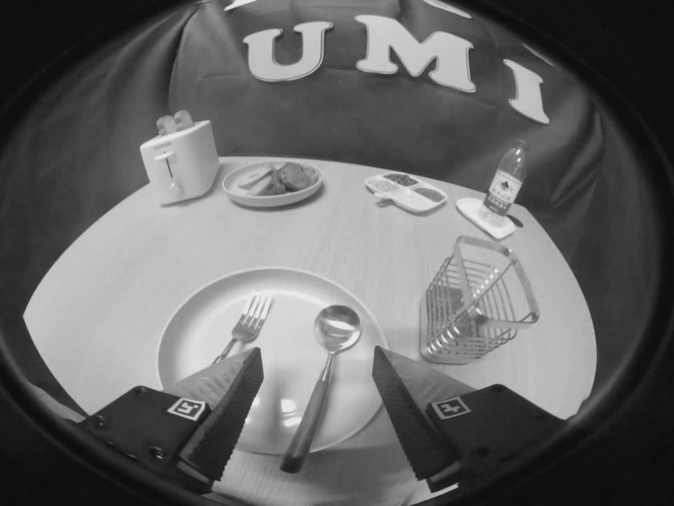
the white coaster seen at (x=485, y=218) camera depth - 42.5 cm
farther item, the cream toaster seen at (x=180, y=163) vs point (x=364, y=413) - the cream toaster seen at (x=180, y=163)
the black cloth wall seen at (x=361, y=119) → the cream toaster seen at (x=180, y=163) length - 51.9 cm
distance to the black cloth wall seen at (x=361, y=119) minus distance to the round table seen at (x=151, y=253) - 29.4 cm
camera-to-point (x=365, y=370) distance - 17.8 cm
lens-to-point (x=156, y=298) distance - 22.5 cm
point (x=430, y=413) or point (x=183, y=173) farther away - point (x=183, y=173)
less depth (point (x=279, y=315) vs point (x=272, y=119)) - point (x=279, y=315)
